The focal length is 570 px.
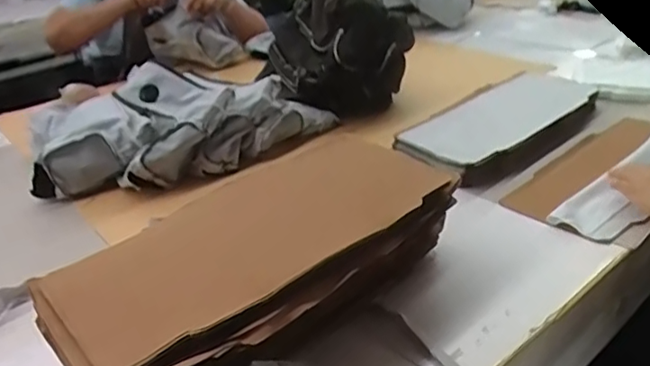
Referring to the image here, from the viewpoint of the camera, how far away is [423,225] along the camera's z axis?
651mm

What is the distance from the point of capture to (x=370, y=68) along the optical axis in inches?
44.77

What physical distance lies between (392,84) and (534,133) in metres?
0.326

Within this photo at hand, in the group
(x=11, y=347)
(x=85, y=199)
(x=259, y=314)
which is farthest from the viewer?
(x=85, y=199)

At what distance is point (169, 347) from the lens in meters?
0.470

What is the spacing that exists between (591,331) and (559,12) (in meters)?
1.252

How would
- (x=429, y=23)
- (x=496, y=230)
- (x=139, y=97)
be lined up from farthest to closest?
(x=429, y=23)
(x=139, y=97)
(x=496, y=230)

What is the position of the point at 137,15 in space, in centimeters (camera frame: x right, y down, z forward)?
(-53.1, -47.2, 161.7)

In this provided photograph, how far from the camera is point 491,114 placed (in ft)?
3.459

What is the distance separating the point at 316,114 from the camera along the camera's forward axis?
44.69 inches

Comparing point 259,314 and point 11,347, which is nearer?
point 259,314

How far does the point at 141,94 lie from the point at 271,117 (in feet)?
0.794

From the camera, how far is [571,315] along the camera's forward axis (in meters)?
0.677

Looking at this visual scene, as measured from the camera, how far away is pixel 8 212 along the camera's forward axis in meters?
0.893

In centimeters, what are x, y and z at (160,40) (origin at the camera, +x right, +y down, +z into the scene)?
(-46.2, -40.1, 160.8)

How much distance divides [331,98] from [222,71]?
44.1 cm

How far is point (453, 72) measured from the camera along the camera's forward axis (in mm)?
1311

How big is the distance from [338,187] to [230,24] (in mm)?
1157

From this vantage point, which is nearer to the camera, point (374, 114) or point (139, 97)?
point (139, 97)

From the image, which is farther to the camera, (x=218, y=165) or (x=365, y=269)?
(x=218, y=165)

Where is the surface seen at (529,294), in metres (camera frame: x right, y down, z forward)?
(0.246, 0.134, 0.687)

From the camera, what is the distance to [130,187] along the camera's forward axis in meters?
0.956

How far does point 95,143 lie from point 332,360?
0.556 m
